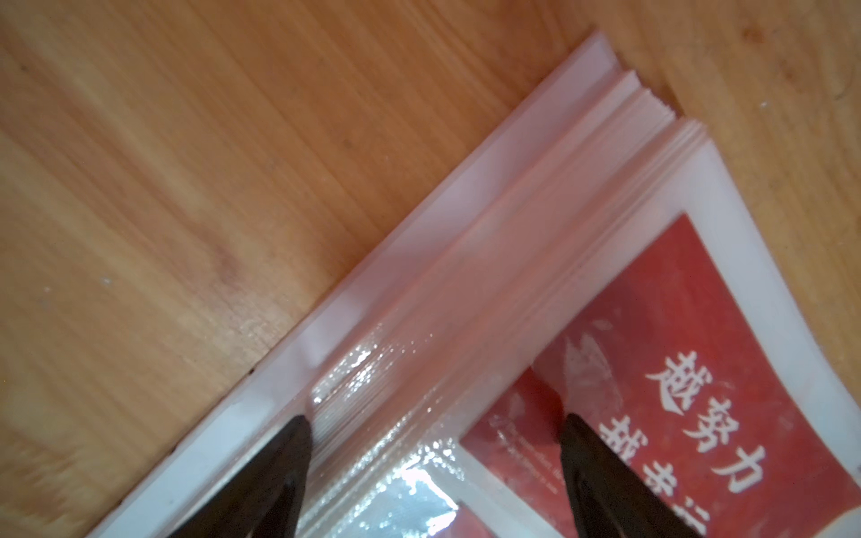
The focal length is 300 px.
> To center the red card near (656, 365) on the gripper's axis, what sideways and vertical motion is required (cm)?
Right 7.1 cm; up 1.8 cm.
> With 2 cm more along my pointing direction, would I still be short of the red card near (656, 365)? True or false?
False.
